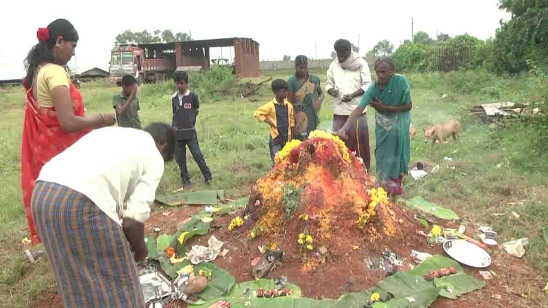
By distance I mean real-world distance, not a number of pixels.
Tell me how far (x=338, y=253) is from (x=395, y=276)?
1.58ft

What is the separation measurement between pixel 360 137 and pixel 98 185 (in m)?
4.26

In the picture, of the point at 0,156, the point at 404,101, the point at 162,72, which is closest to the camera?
the point at 404,101

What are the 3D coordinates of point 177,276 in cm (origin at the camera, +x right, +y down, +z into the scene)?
(-83, 104, 367)

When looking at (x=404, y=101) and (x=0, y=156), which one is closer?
(x=404, y=101)

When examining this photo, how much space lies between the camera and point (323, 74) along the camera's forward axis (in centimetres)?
3188

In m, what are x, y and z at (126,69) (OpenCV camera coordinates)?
(-8.82, -5.05, 25.72)

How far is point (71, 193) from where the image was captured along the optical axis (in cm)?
190

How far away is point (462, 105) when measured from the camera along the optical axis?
42.8 ft

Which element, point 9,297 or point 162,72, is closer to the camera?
point 9,297

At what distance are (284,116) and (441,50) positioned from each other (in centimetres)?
2174

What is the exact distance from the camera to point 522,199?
5188 mm

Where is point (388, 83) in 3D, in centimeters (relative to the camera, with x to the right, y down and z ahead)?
(128, -80, 483)

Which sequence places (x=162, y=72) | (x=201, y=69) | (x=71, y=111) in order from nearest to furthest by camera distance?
(x=71, y=111) < (x=201, y=69) < (x=162, y=72)

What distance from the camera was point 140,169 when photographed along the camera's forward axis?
6.75 feet

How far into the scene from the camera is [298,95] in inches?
231

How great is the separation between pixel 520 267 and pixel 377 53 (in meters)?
57.8

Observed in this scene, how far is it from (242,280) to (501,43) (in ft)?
58.4

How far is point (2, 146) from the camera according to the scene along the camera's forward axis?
9.48 m

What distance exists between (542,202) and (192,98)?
4511 millimetres

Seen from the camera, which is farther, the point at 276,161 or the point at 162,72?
the point at 162,72

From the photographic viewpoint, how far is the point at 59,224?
1.94 meters

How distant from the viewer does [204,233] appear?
4.38 m
